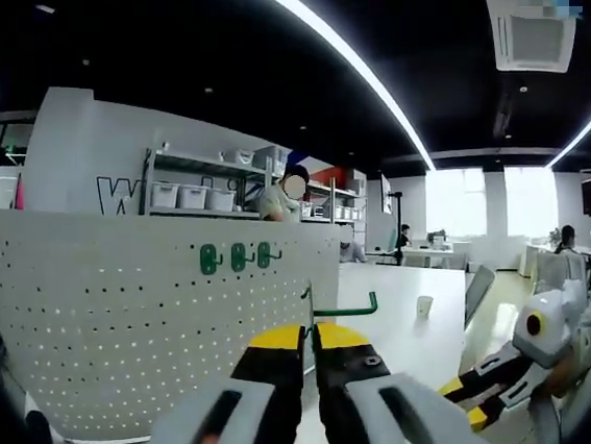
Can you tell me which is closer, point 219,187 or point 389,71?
point 389,71

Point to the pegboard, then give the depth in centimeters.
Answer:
(155,311), 22.8 centimeters

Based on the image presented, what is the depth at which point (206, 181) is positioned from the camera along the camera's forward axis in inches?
112.37

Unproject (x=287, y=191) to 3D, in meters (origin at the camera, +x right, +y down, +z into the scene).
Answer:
(-0.071, -0.259, 1.855)

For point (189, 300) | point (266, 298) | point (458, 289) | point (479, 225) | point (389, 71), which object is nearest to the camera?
point (189, 300)

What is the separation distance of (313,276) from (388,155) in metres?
5.188

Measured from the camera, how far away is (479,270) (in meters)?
0.856

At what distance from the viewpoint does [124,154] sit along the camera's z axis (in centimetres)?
192.3

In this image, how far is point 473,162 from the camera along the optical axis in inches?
163.99

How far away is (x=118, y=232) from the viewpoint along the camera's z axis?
0.198m

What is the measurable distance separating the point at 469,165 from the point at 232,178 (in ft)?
18.508

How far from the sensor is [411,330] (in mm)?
625

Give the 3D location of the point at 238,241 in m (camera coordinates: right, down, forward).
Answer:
(-0.087, 0.029, 0.328)

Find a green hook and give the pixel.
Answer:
[347, 312]

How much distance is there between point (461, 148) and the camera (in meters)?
3.844

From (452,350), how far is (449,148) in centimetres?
517.0

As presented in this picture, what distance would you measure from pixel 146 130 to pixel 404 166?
19.005ft

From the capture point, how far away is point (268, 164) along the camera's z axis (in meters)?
2.843
